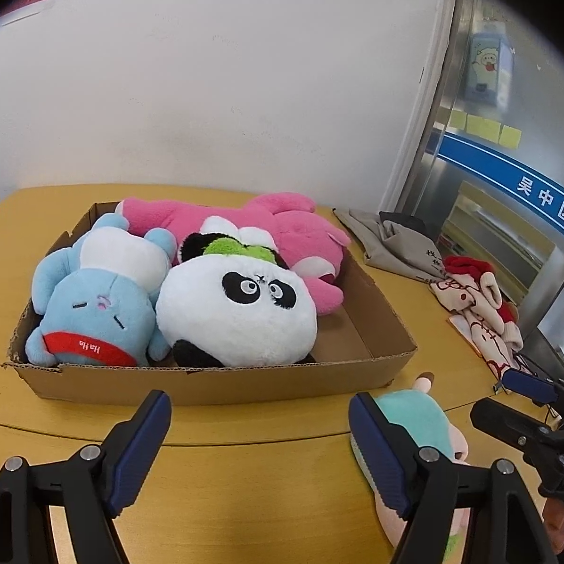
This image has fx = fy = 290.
Which horizontal direction does the panda plush near (232, 306) take toward the blue plush near (96, 290) in this image, right or left?
Answer:
left
which direction does the cardboard box near (363, 345) need to be dragged to reach the panda plush near (232, 306), right or left?
Answer:
left
Relative to the large pink plush bear, is the blue plush near (96, 290) farther from or closer to the camera?
Answer:
closer
Is the panda plush near (232, 306) too wide for the jaws at an opening of 0.3 m?
Answer:
no
